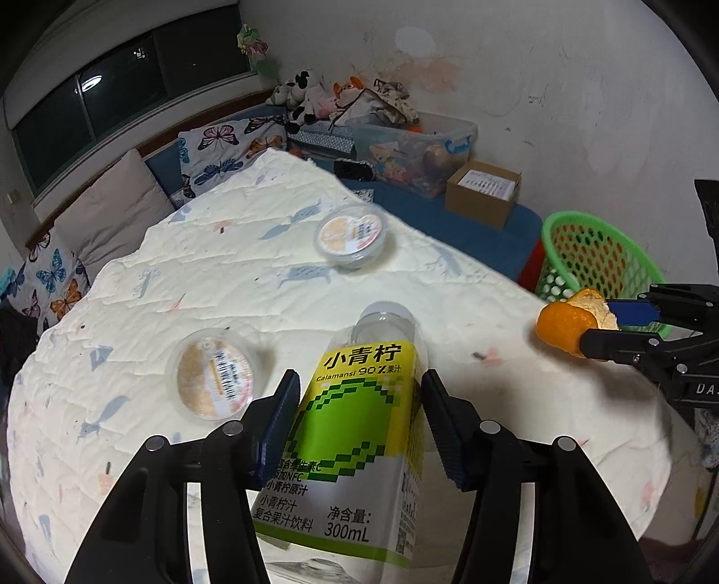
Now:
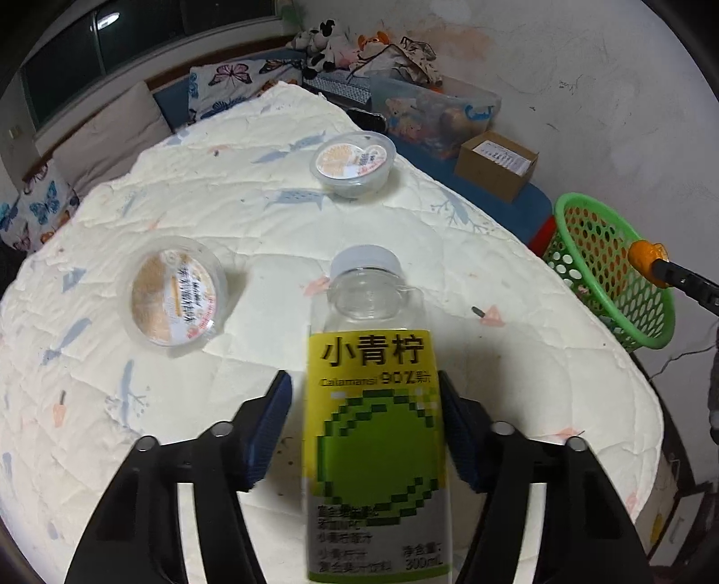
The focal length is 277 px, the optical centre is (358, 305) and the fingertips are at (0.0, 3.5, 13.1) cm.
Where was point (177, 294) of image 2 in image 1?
[217, 375]
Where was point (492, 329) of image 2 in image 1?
[493, 369]
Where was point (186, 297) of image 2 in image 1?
[226, 377]
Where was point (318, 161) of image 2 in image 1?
[321, 237]
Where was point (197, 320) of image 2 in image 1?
[238, 396]
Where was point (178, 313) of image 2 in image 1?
[220, 391]
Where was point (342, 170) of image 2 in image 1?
[344, 246]
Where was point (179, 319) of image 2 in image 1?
[221, 397]
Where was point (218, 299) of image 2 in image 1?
[255, 377]
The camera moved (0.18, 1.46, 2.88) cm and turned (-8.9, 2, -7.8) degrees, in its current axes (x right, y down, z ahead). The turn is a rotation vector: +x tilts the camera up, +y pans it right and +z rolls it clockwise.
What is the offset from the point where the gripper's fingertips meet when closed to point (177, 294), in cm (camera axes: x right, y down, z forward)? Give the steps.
In image 1: (217, 375)
Lens distortion: too large to triangulate
Depth ≈ 14.1 cm
Right of the camera ≈ -10.9 cm
Down from the camera ≈ -0.7 cm
From the fingertips = (right, down, depth) − fingertips = (-10.9, -0.7, 14.1) − (0.0, 3.5, 13.1) = (-10.9, -4.2, 1.0) cm
Between the fingers? no
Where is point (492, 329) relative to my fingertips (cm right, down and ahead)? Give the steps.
In image 1: (493, 369)
Lens distortion: too large to triangulate
Depth ≈ 15.7 cm
Right of the camera ≈ 8.3 cm
Down from the camera ≈ 1.5 cm
From the fingertips = (right, down, depth) − fingertips = (8.3, 1.5, 15.7) − (0.0, 3.5, 13.1) = (8.3, -2.0, 2.6) cm
Between the fingers? no
